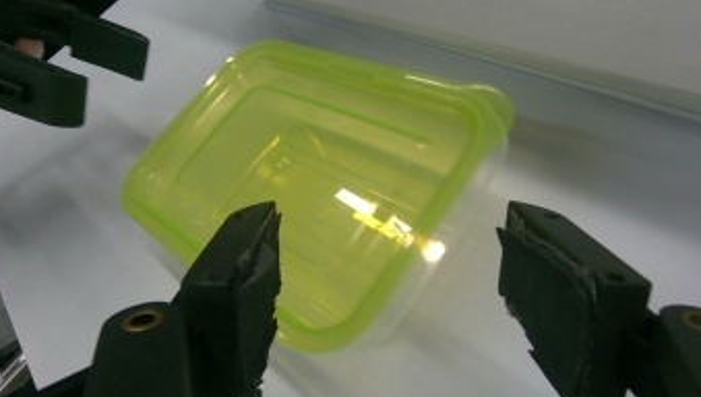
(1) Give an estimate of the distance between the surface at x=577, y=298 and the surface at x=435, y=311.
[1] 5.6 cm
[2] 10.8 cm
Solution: [2] 10.8 cm
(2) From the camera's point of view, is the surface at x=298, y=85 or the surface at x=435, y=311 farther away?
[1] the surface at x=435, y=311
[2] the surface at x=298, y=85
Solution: [2] the surface at x=298, y=85
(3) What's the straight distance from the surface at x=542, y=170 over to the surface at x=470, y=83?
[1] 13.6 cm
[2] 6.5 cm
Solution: [2] 6.5 cm
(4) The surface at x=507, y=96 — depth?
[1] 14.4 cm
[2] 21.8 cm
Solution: [2] 21.8 cm
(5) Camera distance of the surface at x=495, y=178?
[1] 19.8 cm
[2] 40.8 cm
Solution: [1] 19.8 cm
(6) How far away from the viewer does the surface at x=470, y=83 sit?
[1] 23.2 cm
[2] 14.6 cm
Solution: [1] 23.2 cm
